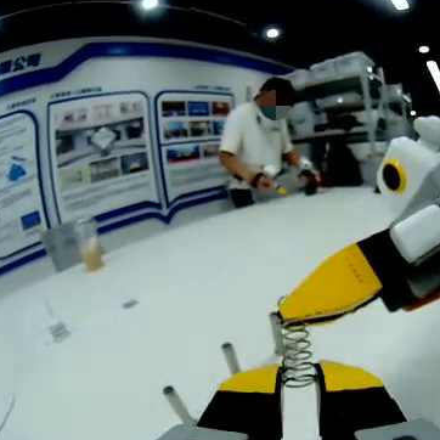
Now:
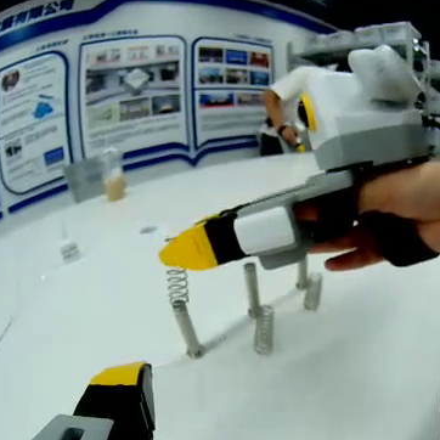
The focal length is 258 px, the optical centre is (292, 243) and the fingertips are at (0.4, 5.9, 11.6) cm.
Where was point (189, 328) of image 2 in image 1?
[181, 408]
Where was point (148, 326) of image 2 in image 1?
[144, 407]
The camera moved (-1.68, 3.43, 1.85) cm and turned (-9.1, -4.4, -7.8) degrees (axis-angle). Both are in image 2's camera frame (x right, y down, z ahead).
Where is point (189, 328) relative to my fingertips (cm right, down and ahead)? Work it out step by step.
Match in image 1: (181, 408)
Lens distortion: too large to triangulate
Estimated depth ≈ 18.8 cm
Right of the camera ≈ -8.3 cm
Down from the camera ≈ 6.9 cm
From the fingertips = (right, down, depth) - fingertips = (-8.3, 6.9, 18.8) - (0.4, 5.9, 11.6) = (-8.7, 1.0, 7.2) cm
Would the fingertips close on that exact spot? no
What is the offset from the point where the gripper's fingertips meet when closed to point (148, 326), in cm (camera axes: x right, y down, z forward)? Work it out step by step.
Match in image 1: (144, 407)
Lens distortion: too large to triangulate
Estimated depth ≈ 23.1 cm
Right of the camera ≈ -15.0 cm
Down from the camera ≈ 8.7 cm
From the fingertips = (right, down, depth) - fingertips = (-15.0, 8.7, 23.1) - (0.4, 5.9, 11.6) = (-15.4, 2.8, 11.5) cm
Would the fingertips close on that exact spot? no
